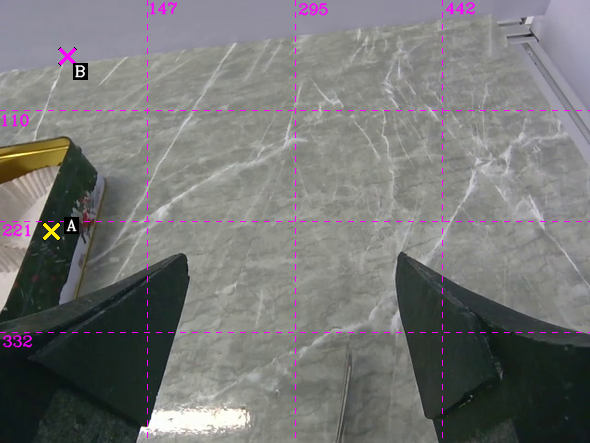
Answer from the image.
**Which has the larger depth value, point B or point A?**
point B

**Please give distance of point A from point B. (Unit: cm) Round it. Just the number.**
35

